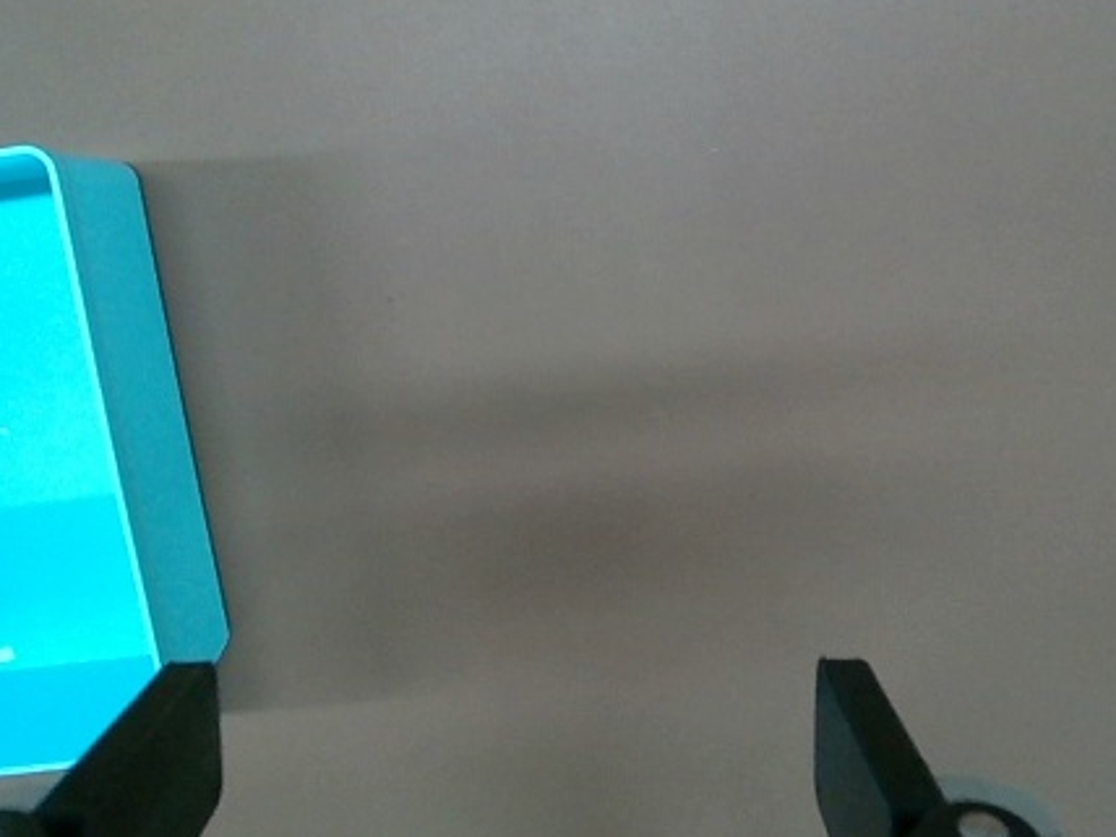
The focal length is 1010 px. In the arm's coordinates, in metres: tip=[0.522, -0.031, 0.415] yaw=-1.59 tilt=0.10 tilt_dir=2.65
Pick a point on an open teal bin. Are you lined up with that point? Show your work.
Open teal bin: pixel (147, 441)
Where the gripper would land: (601, 272)
Offset right in the image ≈ -0.244 m
Offset up in the image ≈ -0.080 m
Image right, in the arm's axes = (cos(yaw), sin(yaw)) = (cos(-1.59), sin(-1.59)) = (-0.019, -1.000)
Image up, in the arm's axes = (-sin(yaw), cos(yaw)) = (1.000, -0.019)
Move = offset right * image right + offset up * image up = -0.244 * (-0.019, -1.000) + (-0.080) * (1.000, -0.019) = (-0.075, 0.246) m
New position = tip + move = (0.522, -0.031) + (-0.075, 0.246) = (0.447, 0.215) m
Length of the move = sqrt((-0.075)^2 + 0.246^2) = 0.257 m
Lined up (within 0.02 m)? 0.257 >= 0.02, so no
